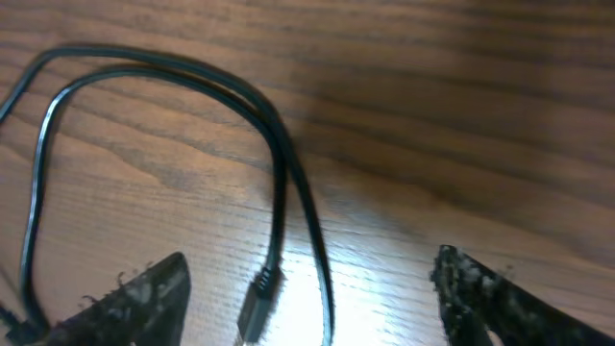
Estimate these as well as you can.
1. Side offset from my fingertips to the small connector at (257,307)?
2.1 cm left
